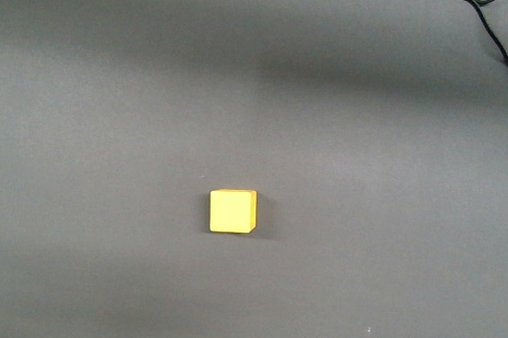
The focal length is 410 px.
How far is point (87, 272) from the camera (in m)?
0.566
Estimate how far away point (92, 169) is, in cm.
54.9
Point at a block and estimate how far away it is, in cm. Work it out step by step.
Pixel: (232, 204)
Edges: (233, 189), (233, 232)
Size in the image = 232 - 189 = 43 px
Real size ~ 5.2 cm
Depth = focal length * real size / size in the image = 410 * 5.2 / 43 = 49.6 cm
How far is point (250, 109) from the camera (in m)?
0.524
